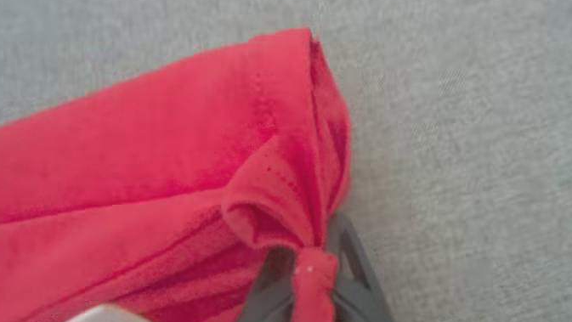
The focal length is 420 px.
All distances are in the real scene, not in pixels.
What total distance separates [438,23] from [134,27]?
10.8 centimetres

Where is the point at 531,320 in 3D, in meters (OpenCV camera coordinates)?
(0.066, 0.043, 0.102)

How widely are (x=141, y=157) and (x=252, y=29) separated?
6.1 centimetres

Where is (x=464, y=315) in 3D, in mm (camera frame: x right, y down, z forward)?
(49, 42, 105)

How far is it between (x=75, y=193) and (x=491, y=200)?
0.123 meters

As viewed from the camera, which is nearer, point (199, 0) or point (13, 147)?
point (13, 147)

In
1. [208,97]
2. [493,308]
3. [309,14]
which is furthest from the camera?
[309,14]

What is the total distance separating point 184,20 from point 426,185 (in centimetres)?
10.4

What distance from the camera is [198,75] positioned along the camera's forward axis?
12.7 cm

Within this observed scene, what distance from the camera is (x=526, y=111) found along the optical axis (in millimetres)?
126

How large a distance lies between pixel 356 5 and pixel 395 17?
15 millimetres

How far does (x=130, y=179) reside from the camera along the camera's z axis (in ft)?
0.419

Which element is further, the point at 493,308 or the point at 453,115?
the point at 453,115

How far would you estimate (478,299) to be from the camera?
106 millimetres

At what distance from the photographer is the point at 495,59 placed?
5.35 inches

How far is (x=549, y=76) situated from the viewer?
0.428 feet

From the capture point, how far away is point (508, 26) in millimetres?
141

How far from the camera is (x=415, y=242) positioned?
115mm

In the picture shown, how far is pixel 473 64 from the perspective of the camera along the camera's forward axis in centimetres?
13.6

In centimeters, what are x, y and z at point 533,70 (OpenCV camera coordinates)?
(8.1, -3.0, 13.2)

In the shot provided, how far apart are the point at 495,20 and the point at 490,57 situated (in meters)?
0.016

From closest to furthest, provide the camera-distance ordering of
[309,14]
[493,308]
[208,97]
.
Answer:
1. [493,308]
2. [208,97]
3. [309,14]

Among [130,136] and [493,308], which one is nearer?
[493,308]
